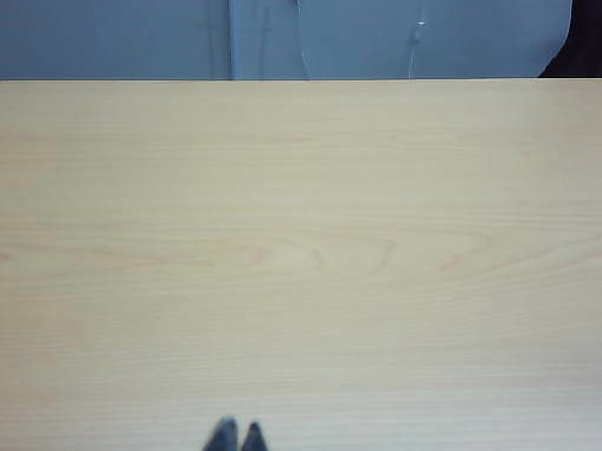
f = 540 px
How far away from the viewer does point x=143, y=322 sit (millimeters)? Reply in plain English.
Point x=143, y=322 lies at roughly 330 millimetres from the camera.
How far away from the viewer does point x=242, y=62 sit (millimeters)? Reply in plain English.
Point x=242, y=62 lies at roughly 1767 millimetres from the camera.
How far away from the viewer does point x=235, y=263 sit (millimeters)? Reply in plain English.
Point x=235, y=263 lies at roughly 381 millimetres from the camera.
How far away from the viewer does point x=557, y=289 sit (millimeters)? Reply in plain English.
Point x=557, y=289 lies at roughly 366 millimetres from the camera.
How far away from the viewer does point x=211, y=231 sit (millimeters)? Reply in plain English.
Point x=211, y=231 lies at roughly 416 millimetres from the camera.
